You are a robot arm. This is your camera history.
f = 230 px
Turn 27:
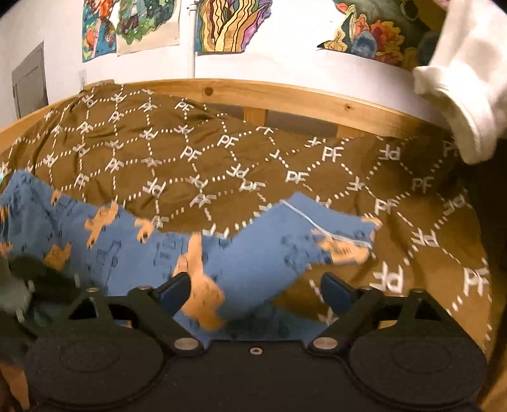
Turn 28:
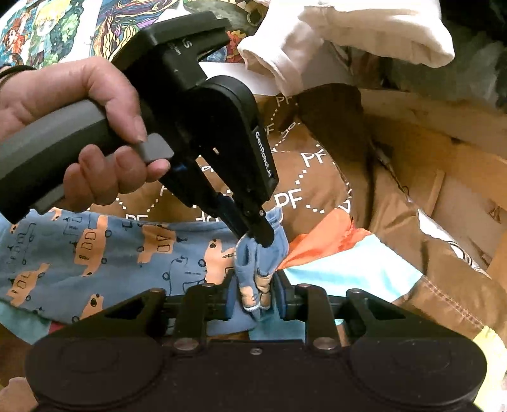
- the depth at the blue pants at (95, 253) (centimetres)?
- about 23.0cm
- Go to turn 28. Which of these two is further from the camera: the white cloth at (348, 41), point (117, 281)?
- the white cloth at (348, 41)
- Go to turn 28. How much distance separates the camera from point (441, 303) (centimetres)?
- about 11.5cm
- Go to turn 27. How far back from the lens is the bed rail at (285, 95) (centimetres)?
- about 40.1cm
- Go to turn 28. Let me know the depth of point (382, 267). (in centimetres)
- about 15.9cm
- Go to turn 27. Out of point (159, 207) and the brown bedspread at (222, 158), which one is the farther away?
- the brown bedspread at (222, 158)
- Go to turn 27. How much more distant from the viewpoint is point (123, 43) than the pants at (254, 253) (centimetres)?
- about 24.9cm
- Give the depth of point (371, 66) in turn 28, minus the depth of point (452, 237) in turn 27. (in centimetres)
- 19.2cm
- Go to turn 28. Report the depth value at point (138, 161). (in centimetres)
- about 11.8cm
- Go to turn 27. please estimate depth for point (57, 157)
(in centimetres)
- about 32.3cm
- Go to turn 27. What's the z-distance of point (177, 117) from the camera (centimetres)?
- about 42.6cm
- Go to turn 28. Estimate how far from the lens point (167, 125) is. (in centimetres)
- about 13.3cm
